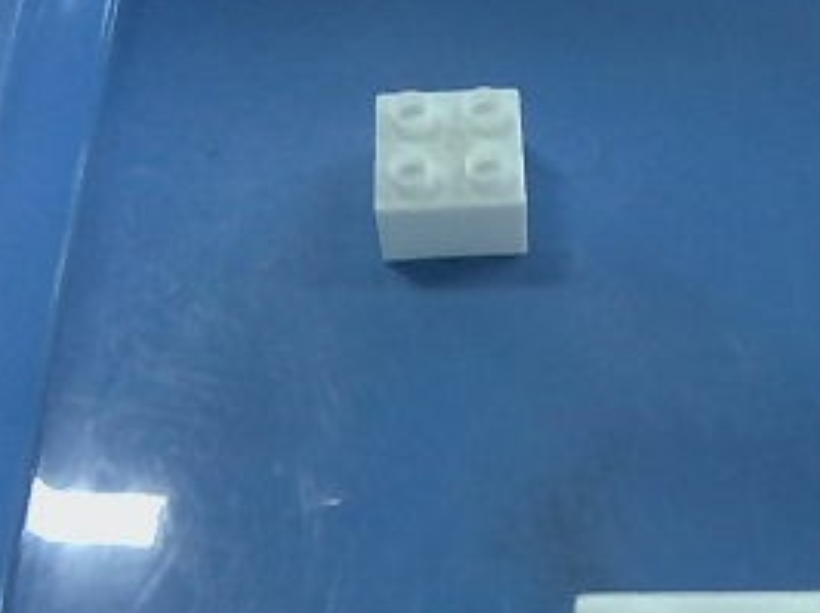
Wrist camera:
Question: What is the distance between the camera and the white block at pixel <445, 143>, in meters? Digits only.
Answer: 0.313

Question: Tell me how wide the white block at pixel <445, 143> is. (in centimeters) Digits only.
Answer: 3.1

